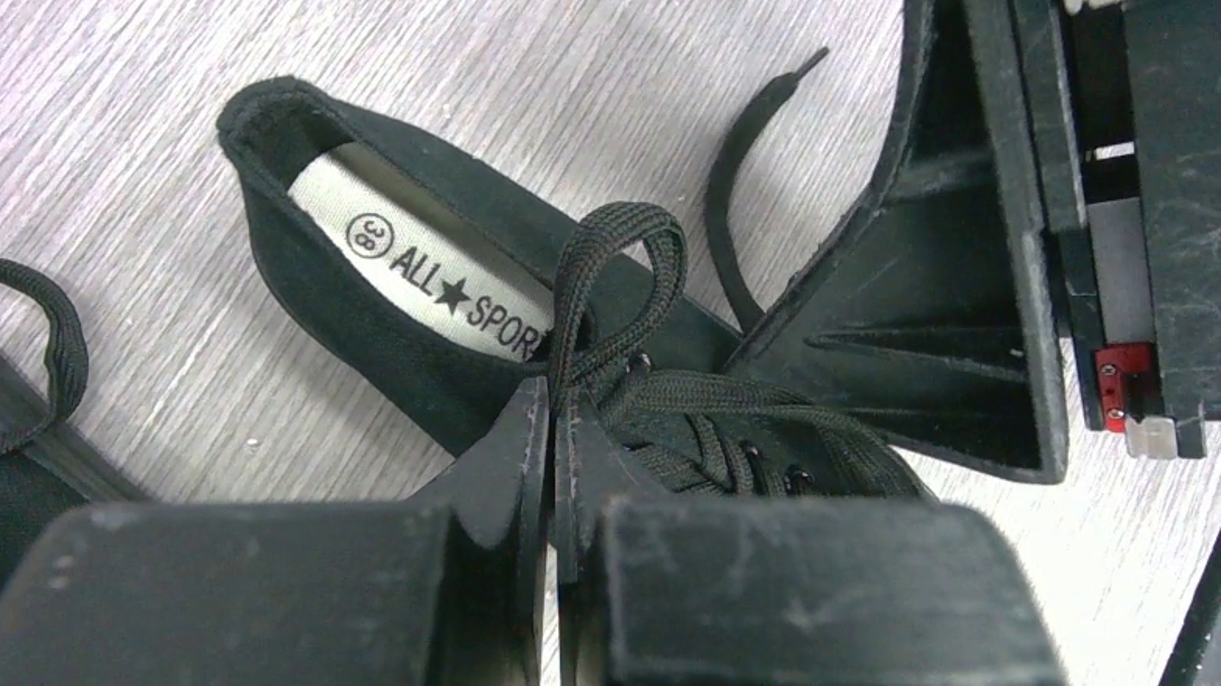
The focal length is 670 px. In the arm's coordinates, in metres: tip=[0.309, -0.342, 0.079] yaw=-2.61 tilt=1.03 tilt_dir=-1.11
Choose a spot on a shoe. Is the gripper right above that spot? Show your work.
Shoe: at (0, 467)
Where the gripper would land: (525, 403)
Error right in the picture ≈ -0.125 m
Error up in the picture ≈ -0.017 m
Picture right, in the arm's axes = (cos(yaw), sin(yaw)) = (cos(-2.61), sin(-2.61)) = (-0.862, -0.507)
Picture up, in the arm's axes = (-sin(yaw), cos(yaw)) = (0.507, -0.862)
Move = error right * picture right + error up * picture up = -0.125 * (-0.862, -0.507) + (-0.017) * (0.507, -0.862) = (0.099, 0.078) m
New position = tip + move = (0.309, -0.342) + (0.099, 0.078) = (0.408, -0.264) m
Length of the move = sqrt(0.099^2 + 0.078^2) = 0.126 m
Lined up (within 0.02 m)? 0.126 >= 0.02, so no
